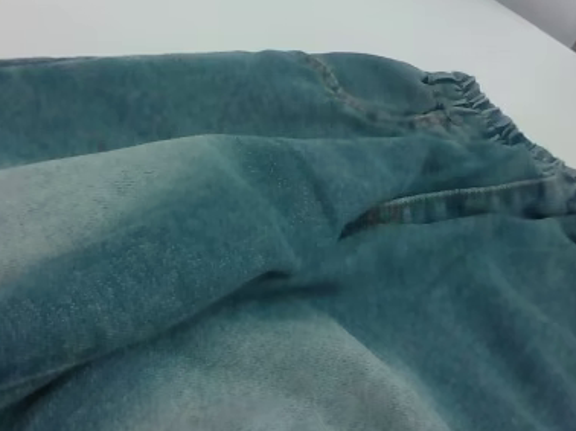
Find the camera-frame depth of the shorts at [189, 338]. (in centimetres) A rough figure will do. Approx. 30 cm
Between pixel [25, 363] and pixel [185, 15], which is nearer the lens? Pixel [25, 363]
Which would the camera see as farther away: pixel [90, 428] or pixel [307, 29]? Pixel [307, 29]
